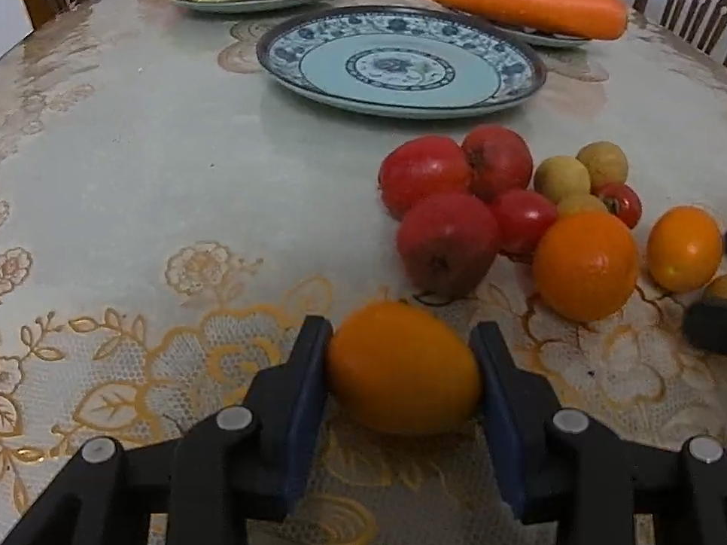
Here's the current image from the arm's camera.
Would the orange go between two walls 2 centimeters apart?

no

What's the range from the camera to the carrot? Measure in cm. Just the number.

33.1

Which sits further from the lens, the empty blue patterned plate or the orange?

empty blue patterned plate

